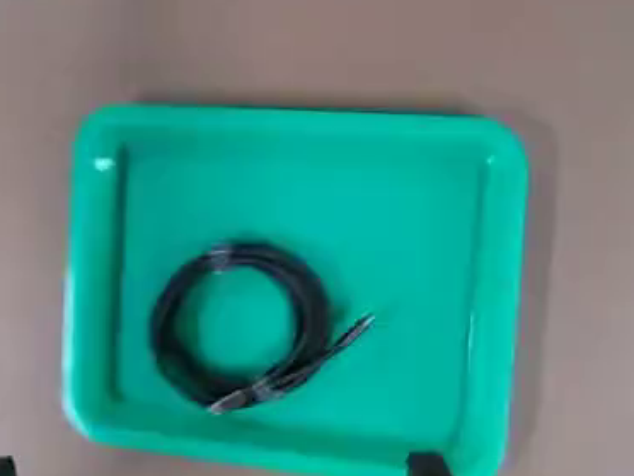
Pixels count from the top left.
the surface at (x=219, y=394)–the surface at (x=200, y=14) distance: 30 cm
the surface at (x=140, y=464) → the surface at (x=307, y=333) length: 19 cm
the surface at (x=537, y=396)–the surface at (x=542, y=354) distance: 3 cm
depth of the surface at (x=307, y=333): 49 cm
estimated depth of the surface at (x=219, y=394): 50 cm
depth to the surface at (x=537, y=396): 49 cm
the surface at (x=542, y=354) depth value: 49 cm
